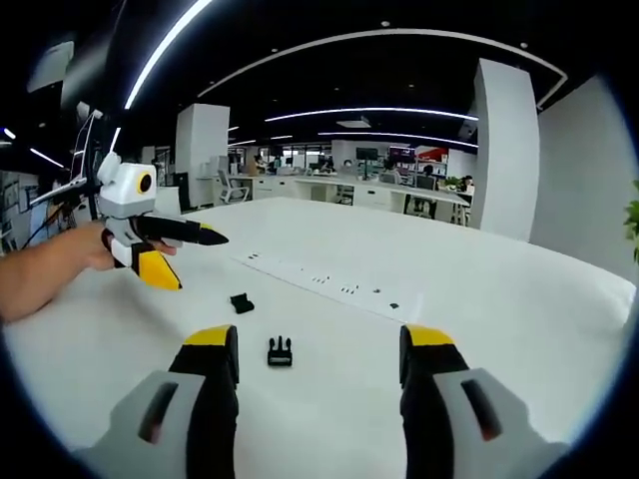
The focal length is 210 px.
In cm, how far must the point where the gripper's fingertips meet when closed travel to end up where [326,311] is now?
10.6

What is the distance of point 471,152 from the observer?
412.1 cm

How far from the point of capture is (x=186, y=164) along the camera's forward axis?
3753 mm

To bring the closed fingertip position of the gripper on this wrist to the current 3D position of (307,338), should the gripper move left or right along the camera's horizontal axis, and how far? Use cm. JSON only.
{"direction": "left", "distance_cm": 2.3}

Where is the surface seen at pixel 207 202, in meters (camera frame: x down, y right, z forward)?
(-0.784, -2.497, 4.140)

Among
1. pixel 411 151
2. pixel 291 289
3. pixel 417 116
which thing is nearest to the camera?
pixel 291 289

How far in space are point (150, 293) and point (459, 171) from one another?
19.808ft

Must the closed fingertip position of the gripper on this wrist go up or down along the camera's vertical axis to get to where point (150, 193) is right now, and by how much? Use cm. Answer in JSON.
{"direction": "up", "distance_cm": 11.3}

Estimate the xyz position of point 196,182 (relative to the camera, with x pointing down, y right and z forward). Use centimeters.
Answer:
(-119.9, -267.5, 386.8)

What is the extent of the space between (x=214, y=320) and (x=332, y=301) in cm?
14.2

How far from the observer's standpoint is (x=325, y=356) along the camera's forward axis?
163mm

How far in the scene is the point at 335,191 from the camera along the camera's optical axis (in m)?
3.337

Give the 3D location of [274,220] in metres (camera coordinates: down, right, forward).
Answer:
(-0.052, -0.136, 0.618)

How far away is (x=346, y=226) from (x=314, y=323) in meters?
0.424

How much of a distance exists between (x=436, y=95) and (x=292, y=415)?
4.500 metres

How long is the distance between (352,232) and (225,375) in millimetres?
503

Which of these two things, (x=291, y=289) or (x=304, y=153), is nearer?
(x=291, y=289)

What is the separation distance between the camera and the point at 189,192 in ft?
12.730

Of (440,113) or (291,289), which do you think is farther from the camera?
(440,113)

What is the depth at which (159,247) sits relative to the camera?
23.1 cm

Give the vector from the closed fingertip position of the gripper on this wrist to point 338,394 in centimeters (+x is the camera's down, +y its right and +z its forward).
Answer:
(6.4, 0.4, -0.3)

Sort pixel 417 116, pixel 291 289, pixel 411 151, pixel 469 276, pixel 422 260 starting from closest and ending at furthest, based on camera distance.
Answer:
1. pixel 291 289
2. pixel 469 276
3. pixel 422 260
4. pixel 417 116
5. pixel 411 151

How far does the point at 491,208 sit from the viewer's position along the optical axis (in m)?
1.621

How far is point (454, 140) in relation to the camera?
421.7 centimetres

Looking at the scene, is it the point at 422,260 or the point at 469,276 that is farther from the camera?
the point at 422,260

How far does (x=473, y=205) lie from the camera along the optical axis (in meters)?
2.018

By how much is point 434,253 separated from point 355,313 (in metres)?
0.296
